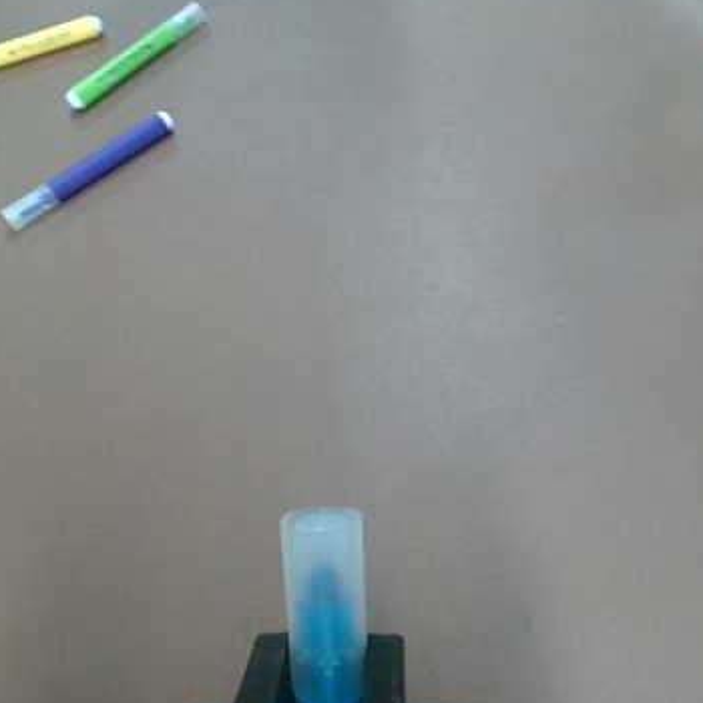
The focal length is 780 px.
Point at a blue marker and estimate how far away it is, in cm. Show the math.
Position in the image: (155, 129)
Opposite edges: (8, 220), (169, 119)
Apparent span = sqrt((169 - 8)^2 + (220 - 119)^2) = 190 px
True span: about 12.9 cm
Depth = focal length * true span / apparent span = 780 * 12.9 / 190 = 53.0 cm
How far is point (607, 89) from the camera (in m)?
0.498
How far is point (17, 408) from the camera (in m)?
0.437
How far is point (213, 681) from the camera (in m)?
0.335
